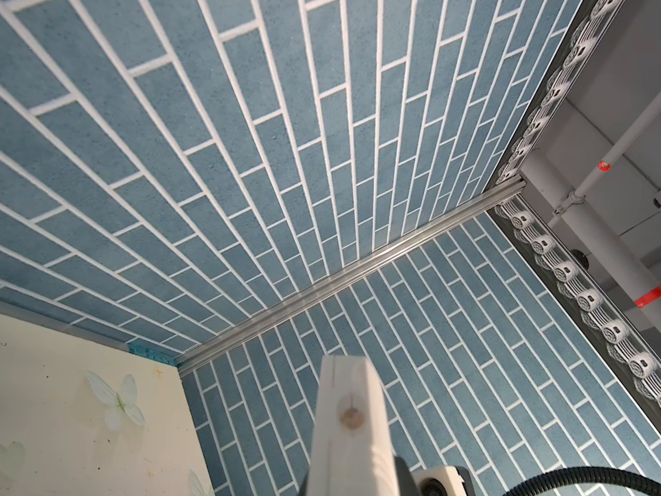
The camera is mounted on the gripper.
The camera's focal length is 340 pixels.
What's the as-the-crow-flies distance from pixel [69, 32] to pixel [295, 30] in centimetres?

roughly 17.8 cm

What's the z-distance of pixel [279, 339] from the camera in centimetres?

Depth: 80.8 cm.

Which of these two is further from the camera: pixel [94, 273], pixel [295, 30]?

I think pixel [94, 273].

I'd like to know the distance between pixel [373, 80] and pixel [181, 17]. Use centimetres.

That's roughly 21.9 cm.

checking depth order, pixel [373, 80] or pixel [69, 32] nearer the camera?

The closer one is pixel [69, 32].

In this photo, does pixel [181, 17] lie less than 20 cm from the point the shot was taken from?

nope

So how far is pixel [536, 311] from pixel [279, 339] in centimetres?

The distance is about 60.2 cm.

